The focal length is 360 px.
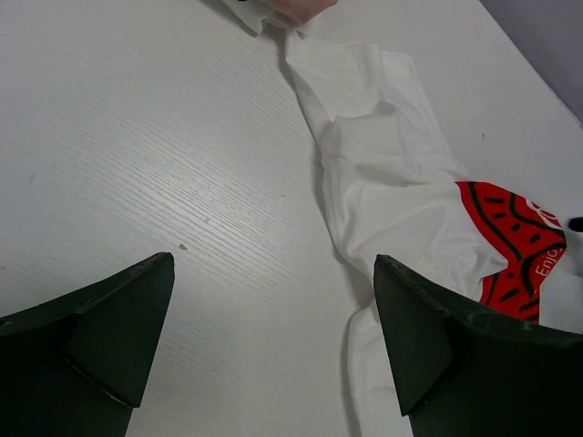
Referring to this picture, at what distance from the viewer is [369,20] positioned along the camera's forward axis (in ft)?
1.282

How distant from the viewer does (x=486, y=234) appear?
1.317 ft

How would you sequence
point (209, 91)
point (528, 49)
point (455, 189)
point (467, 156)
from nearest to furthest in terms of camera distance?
1. point (209, 91)
2. point (455, 189)
3. point (467, 156)
4. point (528, 49)

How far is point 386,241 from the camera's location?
359mm

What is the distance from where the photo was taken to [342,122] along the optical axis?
1.081 ft

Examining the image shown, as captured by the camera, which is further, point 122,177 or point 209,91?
point 209,91

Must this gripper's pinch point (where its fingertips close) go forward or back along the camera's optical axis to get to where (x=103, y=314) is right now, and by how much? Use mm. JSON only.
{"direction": "back", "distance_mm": 55}

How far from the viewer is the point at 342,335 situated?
346mm

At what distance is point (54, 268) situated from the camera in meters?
0.247

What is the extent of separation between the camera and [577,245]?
54.1 cm

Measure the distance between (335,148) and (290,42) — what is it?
10.9 cm

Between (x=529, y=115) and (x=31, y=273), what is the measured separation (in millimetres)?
626

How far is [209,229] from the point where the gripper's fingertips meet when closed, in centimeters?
15.9

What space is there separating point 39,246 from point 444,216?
0.379 m

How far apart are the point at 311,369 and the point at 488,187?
0.284 metres

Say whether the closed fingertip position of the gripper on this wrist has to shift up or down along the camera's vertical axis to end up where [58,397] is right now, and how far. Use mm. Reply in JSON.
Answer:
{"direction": "down", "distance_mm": 21}

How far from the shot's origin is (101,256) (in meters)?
0.261

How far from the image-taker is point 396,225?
37.0 cm

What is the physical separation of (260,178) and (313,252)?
0.085 m

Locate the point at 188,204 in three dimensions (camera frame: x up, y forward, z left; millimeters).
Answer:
(14, 291, 78)

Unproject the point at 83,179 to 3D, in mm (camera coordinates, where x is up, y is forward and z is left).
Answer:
(31, 259, 147)

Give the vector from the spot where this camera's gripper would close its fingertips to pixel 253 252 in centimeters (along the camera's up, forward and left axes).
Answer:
(-1.0, 16.3, 2.2)

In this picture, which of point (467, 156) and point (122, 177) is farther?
point (467, 156)

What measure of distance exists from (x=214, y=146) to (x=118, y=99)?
8.0 cm

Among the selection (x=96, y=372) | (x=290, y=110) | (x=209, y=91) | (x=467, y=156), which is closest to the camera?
(x=96, y=372)

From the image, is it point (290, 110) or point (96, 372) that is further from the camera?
point (290, 110)

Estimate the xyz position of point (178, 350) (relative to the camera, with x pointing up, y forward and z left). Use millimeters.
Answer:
(-101, 279, 83)
